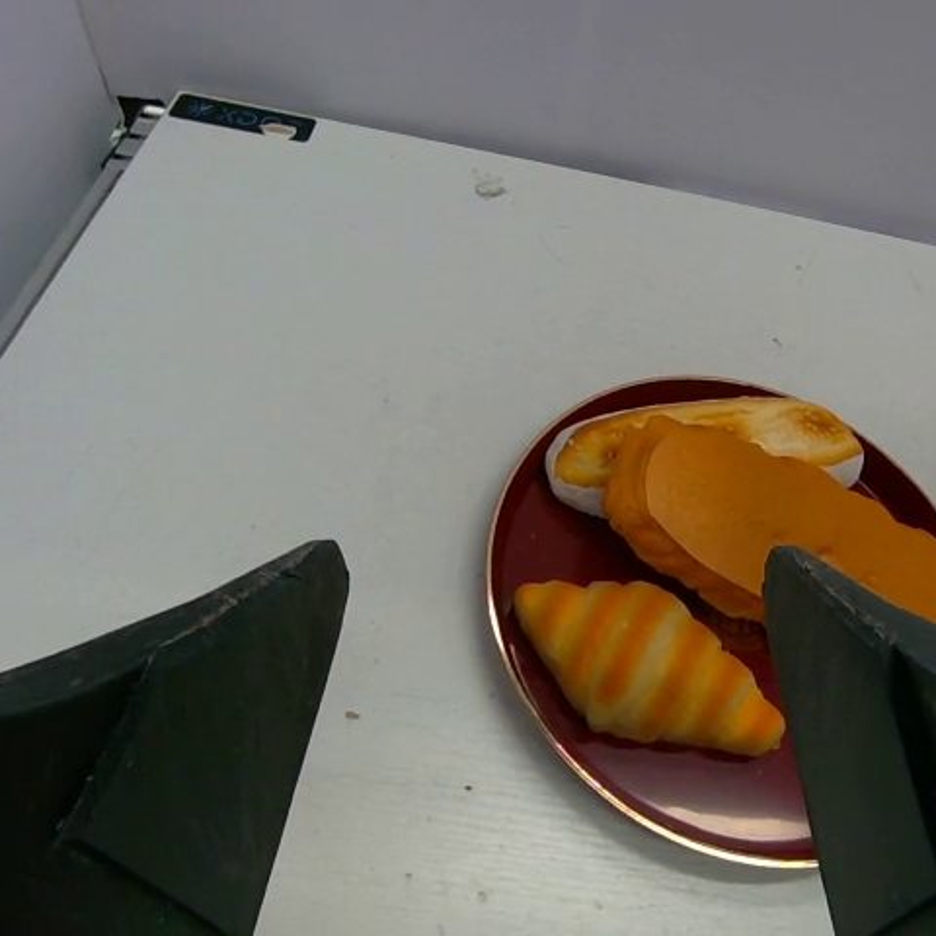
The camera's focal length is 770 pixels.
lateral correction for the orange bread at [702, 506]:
right
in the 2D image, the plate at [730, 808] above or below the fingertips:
below
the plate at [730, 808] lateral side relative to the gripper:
right
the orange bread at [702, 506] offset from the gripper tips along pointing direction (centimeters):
16.4
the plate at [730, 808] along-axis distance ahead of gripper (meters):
0.033
